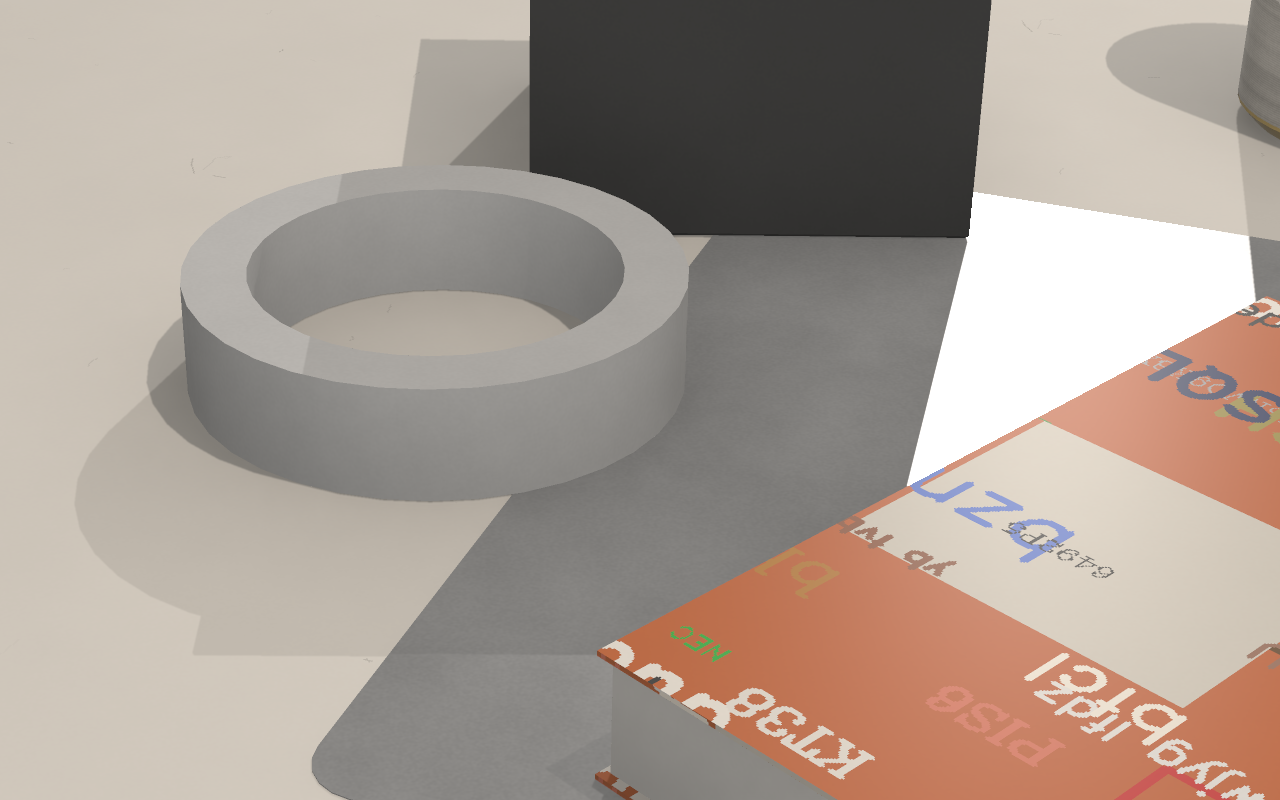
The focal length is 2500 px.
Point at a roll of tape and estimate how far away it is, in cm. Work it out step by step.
Pixel: (435, 402)
Opposite edges: (183, 333), (686, 333)
Apparent size = 686 - 183 = 503 px
Actual size ~ 9.8 cm
Distance from the camera = focal length * actual size / apparent size = 2500 * 9.8 / 503 = 48.7 cm
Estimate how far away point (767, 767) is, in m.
0.368
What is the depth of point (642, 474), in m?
0.481
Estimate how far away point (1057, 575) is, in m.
0.408
